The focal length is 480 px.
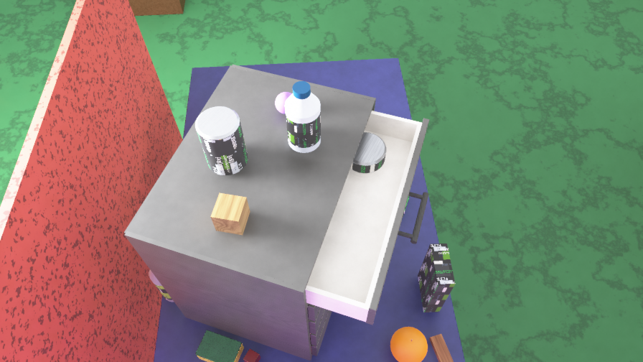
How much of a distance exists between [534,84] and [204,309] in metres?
2.173

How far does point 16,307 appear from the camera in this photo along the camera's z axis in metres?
0.813

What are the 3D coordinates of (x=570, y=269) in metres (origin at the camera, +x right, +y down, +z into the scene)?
(1.008, 0.358, 1.934)

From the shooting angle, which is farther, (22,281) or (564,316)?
(564,316)

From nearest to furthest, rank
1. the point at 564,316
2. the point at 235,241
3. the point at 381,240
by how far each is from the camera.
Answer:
the point at 235,241, the point at 381,240, the point at 564,316

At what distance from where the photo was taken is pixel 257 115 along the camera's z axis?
3.116 ft

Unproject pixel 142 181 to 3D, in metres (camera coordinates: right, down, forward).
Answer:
(-0.547, 0.001, 1.462)

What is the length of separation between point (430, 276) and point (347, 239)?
0.956 feet

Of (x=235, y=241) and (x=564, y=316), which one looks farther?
(x=564, y=316)

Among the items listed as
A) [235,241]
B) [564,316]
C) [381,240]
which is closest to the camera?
[235,241]

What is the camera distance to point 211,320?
3.585 feet

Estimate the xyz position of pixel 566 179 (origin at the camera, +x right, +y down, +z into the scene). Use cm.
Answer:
(111.6, -0.5, 217.9)

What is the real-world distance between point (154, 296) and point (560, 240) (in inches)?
63.51

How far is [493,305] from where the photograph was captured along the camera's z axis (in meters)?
1.853

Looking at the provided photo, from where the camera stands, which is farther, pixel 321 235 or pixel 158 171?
pixel 158 171

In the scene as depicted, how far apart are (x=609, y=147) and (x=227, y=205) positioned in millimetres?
2152

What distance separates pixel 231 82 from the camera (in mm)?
1001

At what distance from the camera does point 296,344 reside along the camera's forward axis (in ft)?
3.327

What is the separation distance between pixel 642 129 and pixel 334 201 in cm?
218.1

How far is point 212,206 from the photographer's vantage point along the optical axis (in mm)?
832

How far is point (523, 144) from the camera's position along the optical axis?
2.298m

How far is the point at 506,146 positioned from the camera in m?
2.291

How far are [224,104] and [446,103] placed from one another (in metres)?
1.716
